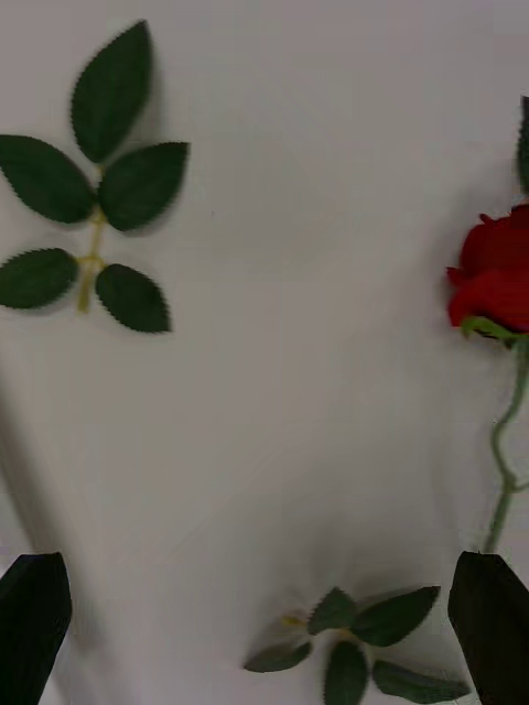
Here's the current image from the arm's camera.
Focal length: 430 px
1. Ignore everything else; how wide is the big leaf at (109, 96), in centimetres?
About 3.4 centimeters.
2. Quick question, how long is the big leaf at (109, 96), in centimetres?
About 7.1 centimeters.
